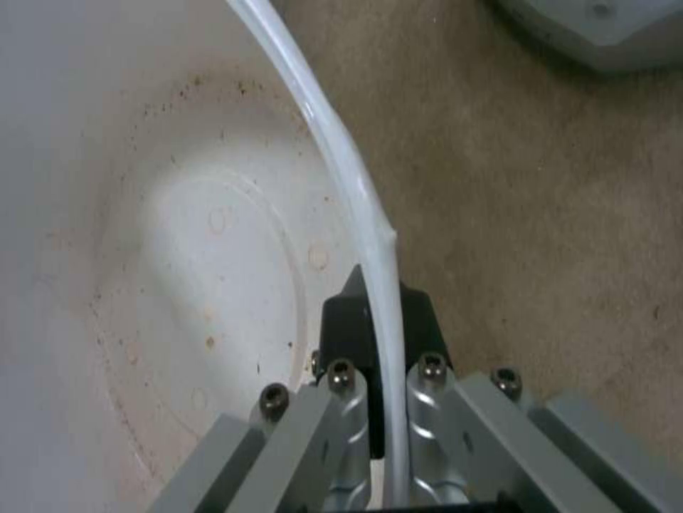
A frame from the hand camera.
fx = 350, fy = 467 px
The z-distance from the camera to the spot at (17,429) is 183 millimetres.
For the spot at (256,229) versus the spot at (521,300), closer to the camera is the spot at (256,229).
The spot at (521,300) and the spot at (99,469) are 589 millimetres apart.
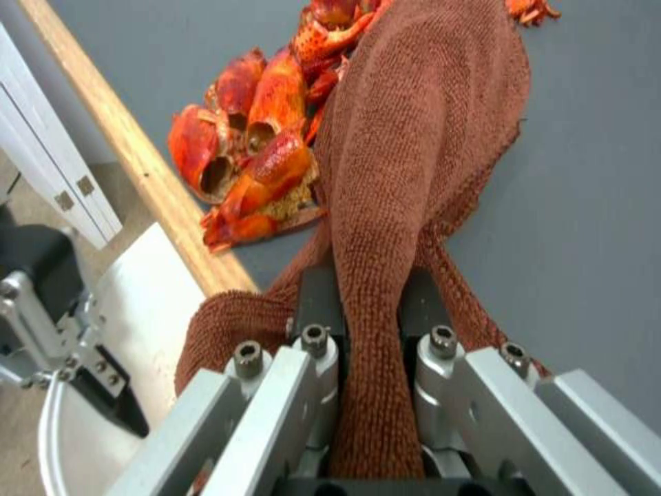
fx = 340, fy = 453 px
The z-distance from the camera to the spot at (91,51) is 210 millimetres.
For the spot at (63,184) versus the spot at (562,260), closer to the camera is the spot at (562,260).
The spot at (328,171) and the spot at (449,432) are 87 millimetres apart.
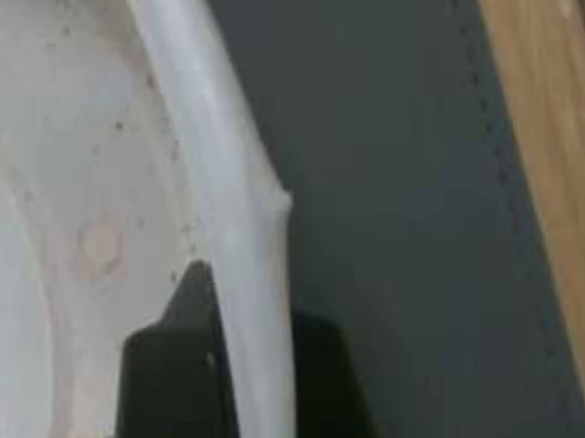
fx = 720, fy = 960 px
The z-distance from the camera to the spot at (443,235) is 173 millimetres.
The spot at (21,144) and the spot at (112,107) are 25 millimetres apart.
